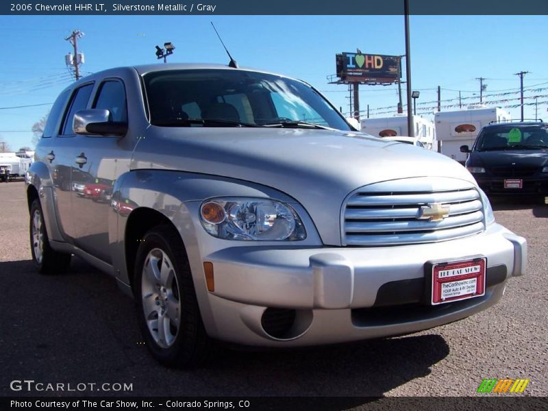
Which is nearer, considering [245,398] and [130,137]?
[245,398]

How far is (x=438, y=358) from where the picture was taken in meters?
3.20

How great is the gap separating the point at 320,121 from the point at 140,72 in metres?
1.34

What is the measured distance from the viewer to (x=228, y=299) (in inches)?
102

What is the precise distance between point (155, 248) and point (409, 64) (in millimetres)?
18040

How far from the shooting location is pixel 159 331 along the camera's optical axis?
10.2 ft

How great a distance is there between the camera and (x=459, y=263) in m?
2.73

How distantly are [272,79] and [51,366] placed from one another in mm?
2626

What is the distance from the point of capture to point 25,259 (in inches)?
255

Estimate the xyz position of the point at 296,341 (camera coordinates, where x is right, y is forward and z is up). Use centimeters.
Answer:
(10, 259, -62)

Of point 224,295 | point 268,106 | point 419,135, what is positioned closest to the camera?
point 224,295

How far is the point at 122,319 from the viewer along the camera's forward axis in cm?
398

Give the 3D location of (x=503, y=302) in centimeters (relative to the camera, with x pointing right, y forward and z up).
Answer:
(174, 430, -73)

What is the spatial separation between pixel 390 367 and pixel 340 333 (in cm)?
64

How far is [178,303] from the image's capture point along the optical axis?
2967 millimetres

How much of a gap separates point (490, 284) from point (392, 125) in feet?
74.8

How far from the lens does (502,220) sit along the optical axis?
890 cm

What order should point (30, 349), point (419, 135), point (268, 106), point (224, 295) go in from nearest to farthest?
point (224, 295), point (30, 349), point (268, 106), point (419, 135)

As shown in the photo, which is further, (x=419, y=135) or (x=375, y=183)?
(x=419, y=135)

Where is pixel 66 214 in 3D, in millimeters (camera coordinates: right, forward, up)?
(-1680, 4598, -75)

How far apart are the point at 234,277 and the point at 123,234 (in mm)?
1140

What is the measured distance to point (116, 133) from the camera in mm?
3639

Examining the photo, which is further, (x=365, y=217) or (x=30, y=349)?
(x=30, y=349)
